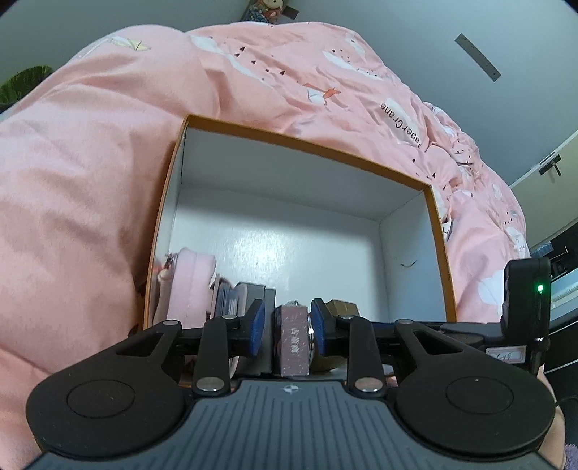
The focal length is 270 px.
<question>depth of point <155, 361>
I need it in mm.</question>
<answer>66 millimetres</answer>
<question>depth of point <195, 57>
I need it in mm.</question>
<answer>277 millimetres</answer>
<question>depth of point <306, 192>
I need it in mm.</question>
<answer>331 millimetres</answer>
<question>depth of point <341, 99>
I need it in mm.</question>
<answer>558 millimetres</answer>
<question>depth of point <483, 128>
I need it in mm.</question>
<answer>1597 millimetres</answer>
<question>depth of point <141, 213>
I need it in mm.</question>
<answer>191 millimetres</answer>
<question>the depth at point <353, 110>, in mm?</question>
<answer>570 millimetres</answer>
